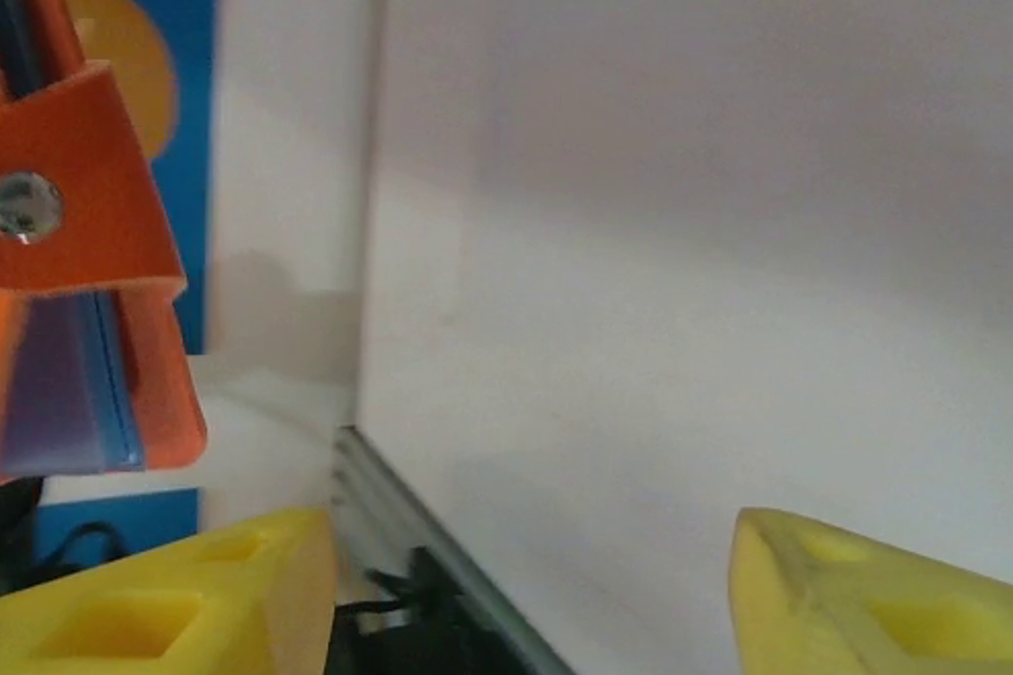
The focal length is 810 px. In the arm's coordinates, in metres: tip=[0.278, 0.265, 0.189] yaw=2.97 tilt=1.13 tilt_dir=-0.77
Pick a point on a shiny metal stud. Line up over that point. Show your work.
Shiny metal stud: at (19, 195)
Where the gripper would land: right of the picture
Error right in the picture ≈ -0.054 m
Error up in the picture ≈ 0.043 m
Picture right, in the arm's axes = (cos(yaw), sin(yaw)) = (cos(2.97), sin(2.97)) = (-0.985, 0.171)
Picture up, in the arm's axes = (-sin(yaw), cos(yaw)) = (-0.171, -0.985)
Move = error right · picture right + error up · picture up = -0.054 · (-0.985, 0.171) + 0.043 · (-0.171, -0.985) = (0.046, -0.052) m
Goal = tip + move = (0.278, 0.265) + (0.046, -0.052) = (0.324, 0.213) m
Length of the move = √(0.046² + (-0.052)²) = 0.069 m
Lined up before moving (within 0.02 m)? 0.069 ≥ 0.02, so no
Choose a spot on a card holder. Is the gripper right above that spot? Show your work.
Card holder: at (97, 226)
Where the gripper would land: right of the picture
Error right in the picture ≈ -0.055 m
Error up in the picture ≈ 0.039 m
Picture right, in the arm's axes = (cos(yaw), sin(yaw)) = (cos(2.97), sin(2.97)) = (-0.985, 0.171)
Picture up, in the arm's axes = (-sin(yaw), cos(yaw)) = (-0.171, -0.985)
Move = error right · picture right + error up · picture up = -0.055 · (-0.985, 0.171) + 0.039 · (-0.171, -0.985) = (0.048, -0.048) m
Goal = tip + move = (0.278, 0.265) + (0.048, -0.048) = (0.326, 0.217) m
Length of the move = √(0.048² + (-0.048)²) = 0.068 m
Lined up (within 0.02 m)? 0.068 ≥ 0.02, so no
